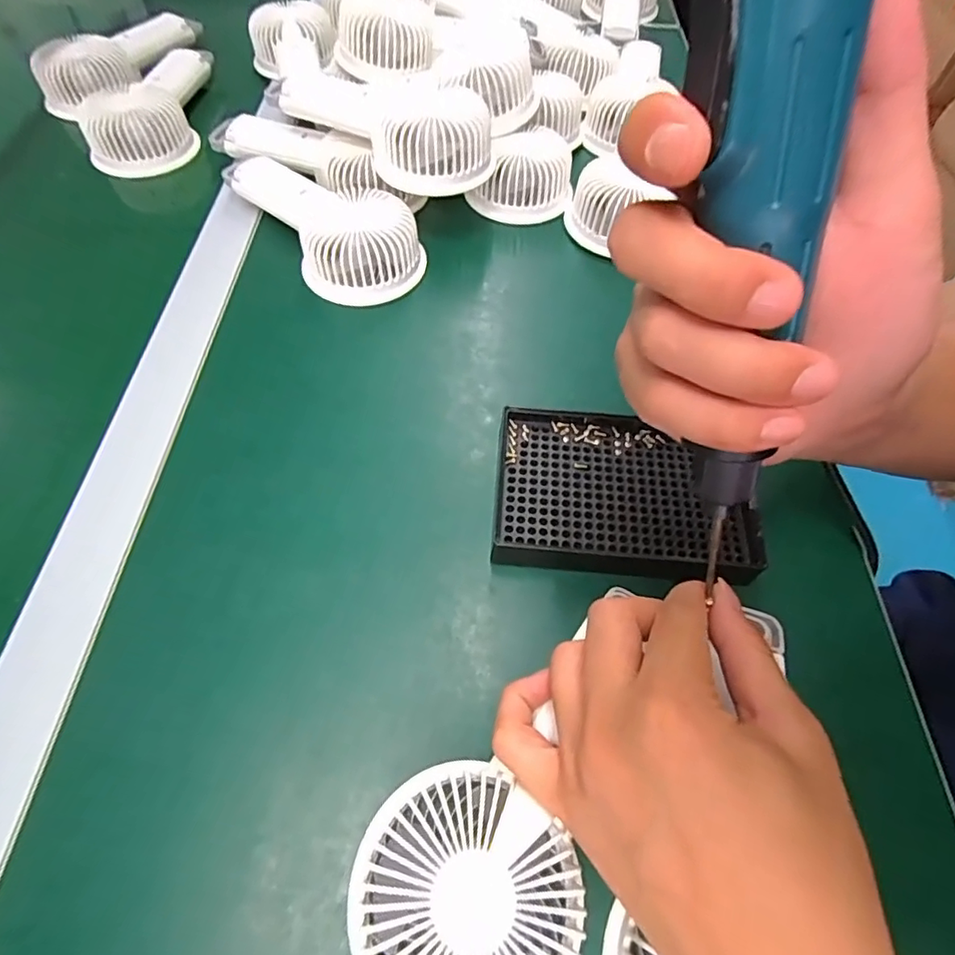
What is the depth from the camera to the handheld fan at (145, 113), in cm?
49.0
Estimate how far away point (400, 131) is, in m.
0.388
